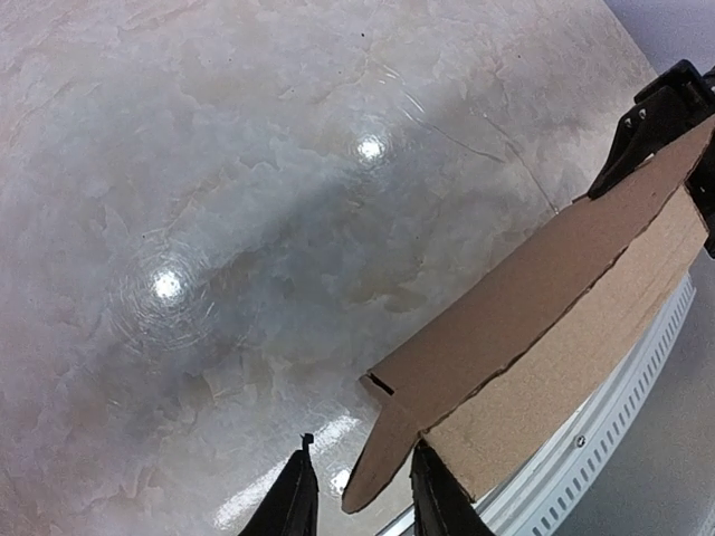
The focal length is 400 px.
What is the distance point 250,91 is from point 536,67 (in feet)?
0.914

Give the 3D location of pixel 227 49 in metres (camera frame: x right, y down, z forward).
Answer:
(-0.091, -0.152, 0.235)

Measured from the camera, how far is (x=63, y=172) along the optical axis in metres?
0.190

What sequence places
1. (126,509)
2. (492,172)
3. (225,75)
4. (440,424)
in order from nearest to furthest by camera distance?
1. (440,424)
2. (126,509)
3. (225,75)
4. (492,172)

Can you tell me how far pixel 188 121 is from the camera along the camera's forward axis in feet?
0.722

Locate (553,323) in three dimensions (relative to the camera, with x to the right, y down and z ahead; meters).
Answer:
(0.067, 0.019, 0.124)

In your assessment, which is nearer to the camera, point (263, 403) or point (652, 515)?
point (263, 403)

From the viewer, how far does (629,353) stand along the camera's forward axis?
302 mm

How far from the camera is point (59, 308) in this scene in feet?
0.588

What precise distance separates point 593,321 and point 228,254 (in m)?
0.185

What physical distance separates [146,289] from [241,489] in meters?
0.125

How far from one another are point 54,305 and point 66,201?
6.2cm

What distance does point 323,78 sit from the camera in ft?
0.832

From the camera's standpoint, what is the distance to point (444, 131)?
276mm

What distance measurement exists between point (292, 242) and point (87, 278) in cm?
12.4

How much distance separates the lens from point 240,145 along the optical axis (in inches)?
8.99

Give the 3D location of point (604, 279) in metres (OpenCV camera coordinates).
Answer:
(0.094, 0.004, 0.130)

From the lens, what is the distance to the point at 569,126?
32.8 centimetres

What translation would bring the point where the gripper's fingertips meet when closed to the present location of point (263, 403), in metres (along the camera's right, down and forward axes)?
(-0.055, 0.025, 0.113)

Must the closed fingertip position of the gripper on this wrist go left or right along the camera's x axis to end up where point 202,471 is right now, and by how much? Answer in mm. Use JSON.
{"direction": "left", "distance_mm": 89}

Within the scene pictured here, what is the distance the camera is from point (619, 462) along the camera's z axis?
0.282 m

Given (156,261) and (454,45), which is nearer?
(156,261)

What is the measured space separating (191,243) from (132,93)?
113 millimetres

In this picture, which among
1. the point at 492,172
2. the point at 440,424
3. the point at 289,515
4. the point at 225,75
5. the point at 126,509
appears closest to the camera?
the point at 289,515

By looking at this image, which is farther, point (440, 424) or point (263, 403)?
point (263, 403)

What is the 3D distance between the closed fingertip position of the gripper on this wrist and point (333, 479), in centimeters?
14.0

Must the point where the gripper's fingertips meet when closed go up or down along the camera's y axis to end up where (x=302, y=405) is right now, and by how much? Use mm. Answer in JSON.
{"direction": "down", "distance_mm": 27}
